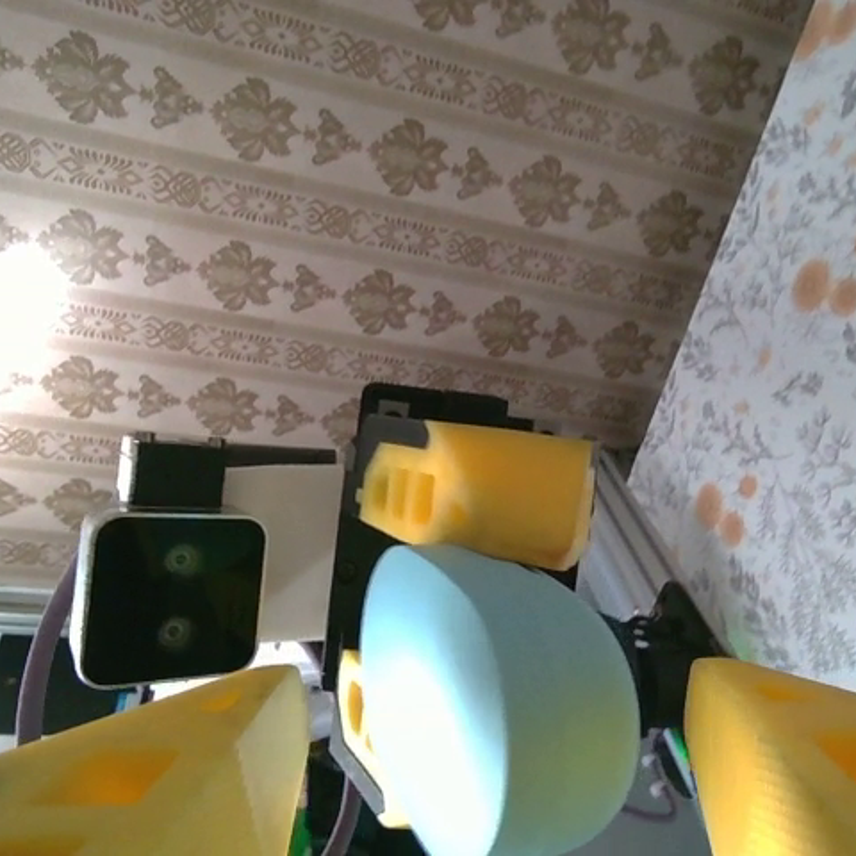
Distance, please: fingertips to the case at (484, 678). Looks like 0.3cm.
